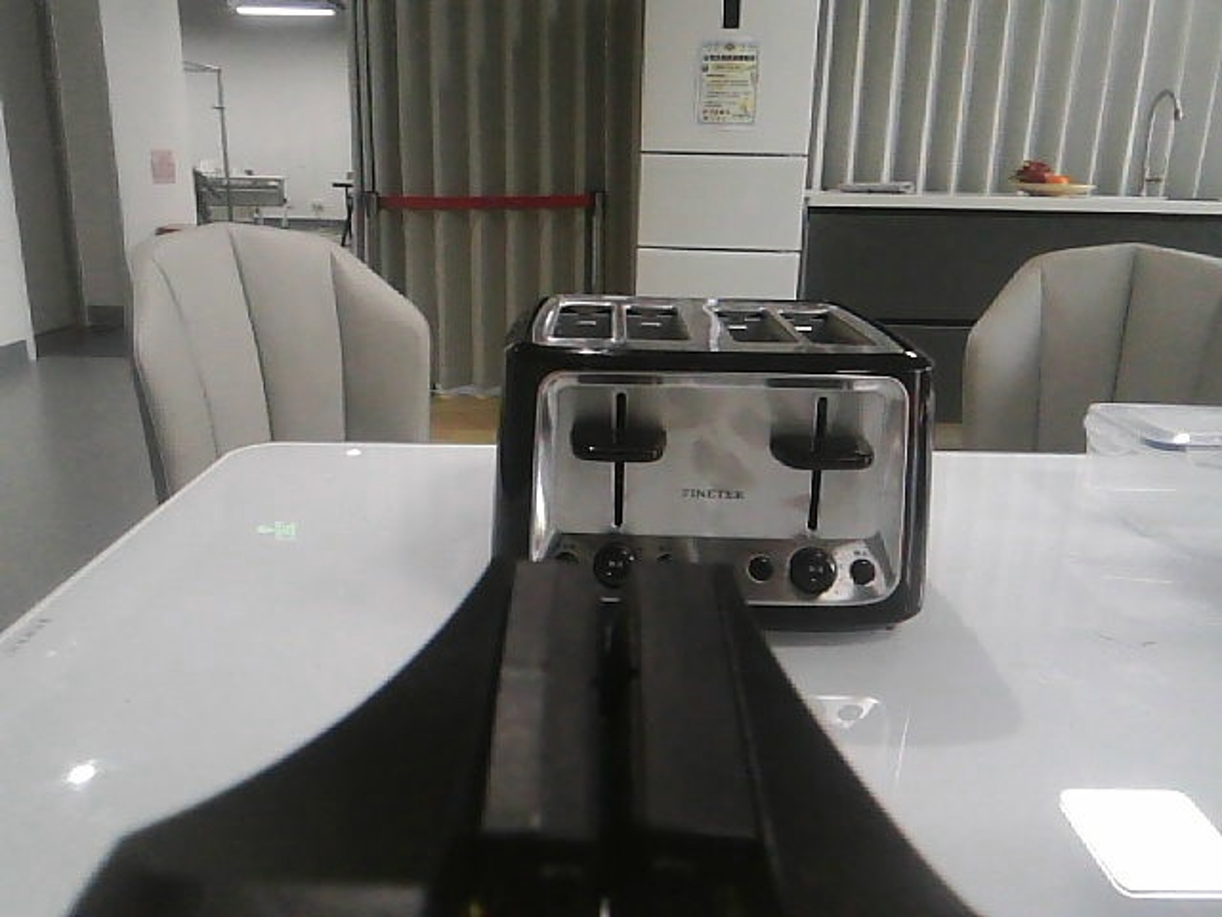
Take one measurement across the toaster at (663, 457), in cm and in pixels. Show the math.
Physical span ~ 25.0 cm
Opposite edges: (500, 448), (929, 472)
Apparent span = sqrt((929 - 500)**2 + (472 - 448)**2) = 430 px
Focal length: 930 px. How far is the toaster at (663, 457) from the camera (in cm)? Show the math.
Depth = focal length * physical span / apparent span = 930 * 25.0 / 430 = 54.1 cm
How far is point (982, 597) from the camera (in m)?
0.640
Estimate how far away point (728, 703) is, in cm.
8.8
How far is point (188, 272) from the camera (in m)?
1.491
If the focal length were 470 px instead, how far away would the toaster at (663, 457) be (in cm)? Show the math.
Depth = focal length * physical span / apparent span = 470 * 25.0 / 430 = 27.3 cm
